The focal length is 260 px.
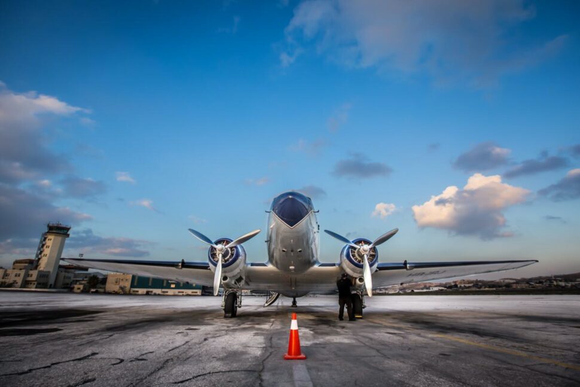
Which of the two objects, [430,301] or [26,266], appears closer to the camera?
[430,301]

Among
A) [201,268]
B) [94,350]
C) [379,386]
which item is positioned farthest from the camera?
[201,268]

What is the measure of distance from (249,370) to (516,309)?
864 inches

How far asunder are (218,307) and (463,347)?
2060 centimetres

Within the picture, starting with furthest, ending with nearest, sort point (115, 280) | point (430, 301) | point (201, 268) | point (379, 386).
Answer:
point (115, 280) → point (430, 301) → point (201, 268) → point (379, 386)

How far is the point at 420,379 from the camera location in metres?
3.36

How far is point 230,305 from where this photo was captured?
37.8 ft

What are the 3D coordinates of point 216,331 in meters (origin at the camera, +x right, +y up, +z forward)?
(-2.08, -3.89, 7.45)

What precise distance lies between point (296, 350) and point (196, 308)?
16.8 metres

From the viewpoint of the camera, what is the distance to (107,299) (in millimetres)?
32250

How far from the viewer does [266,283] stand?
47.9 feet

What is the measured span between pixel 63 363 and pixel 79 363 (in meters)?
0.23

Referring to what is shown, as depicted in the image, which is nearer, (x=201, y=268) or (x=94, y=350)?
(x=94, y=350)

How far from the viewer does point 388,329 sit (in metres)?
8.01

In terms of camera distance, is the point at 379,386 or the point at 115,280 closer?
the point at 379,386

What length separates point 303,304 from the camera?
34750 mm

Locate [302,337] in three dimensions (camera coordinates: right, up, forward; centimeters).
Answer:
(31, -357, 660)

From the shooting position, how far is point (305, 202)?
10.6m

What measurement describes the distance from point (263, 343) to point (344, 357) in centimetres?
199

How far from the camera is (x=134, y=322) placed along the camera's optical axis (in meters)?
9.45

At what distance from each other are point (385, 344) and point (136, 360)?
4.71 meters

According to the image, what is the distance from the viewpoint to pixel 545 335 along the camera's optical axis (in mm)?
6891

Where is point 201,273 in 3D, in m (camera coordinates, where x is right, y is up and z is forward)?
(-4.68, -4.25, 14.06)
